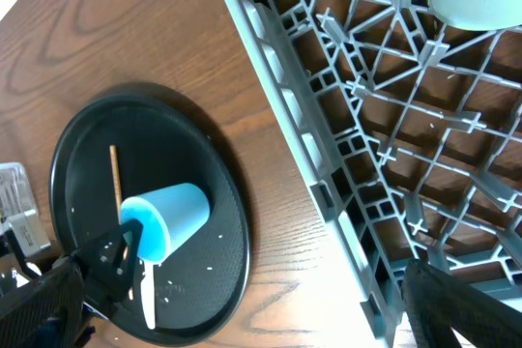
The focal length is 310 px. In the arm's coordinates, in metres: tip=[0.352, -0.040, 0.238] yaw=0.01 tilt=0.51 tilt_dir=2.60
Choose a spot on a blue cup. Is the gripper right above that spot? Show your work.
Blue cup: pixel (171, 209)
Spot straight below the gripper: (346, 173)
Offset right in the picture ≈ -0.167 m
Offset up in the picture ≈ -0.043 m
Picture right, in the arm's axes = (cos(yaw), sin(yaw)) = (cos(0.01), sin(0.01)) = (1.000, 0.010)
Picture up, in the arm's axes = (-sin(yaw), cos(yaw)) = (-0.010, 1.000)
Move = offset right * picture right + offset up * picture up = -0.167 * (1.000, 0.010) + (-0.043) * (-0.010, 1.000) = (-0.167, -0.045) m
Goal = tip + move = (0.352, -0.040) + (-0.167, -0.045) = (0.185, -0.085) m
Distance to move = sqrt((-0.167)^2 + (-0.045)^2) = 0.173 m
Lined up (within 0.02 m)? 0.173 >= 0.02, so no
